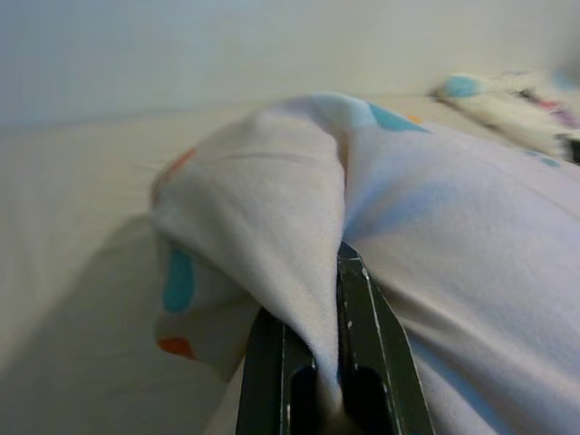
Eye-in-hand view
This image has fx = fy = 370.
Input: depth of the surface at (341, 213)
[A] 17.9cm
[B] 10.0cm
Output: B
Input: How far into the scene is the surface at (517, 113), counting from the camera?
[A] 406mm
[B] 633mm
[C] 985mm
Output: C
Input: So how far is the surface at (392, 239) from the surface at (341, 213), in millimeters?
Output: 16mm.
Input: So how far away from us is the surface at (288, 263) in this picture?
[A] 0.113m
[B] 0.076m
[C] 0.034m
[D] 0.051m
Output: B
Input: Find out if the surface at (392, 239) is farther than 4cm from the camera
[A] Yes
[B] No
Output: A
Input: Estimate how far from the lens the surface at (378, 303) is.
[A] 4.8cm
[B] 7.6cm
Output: B
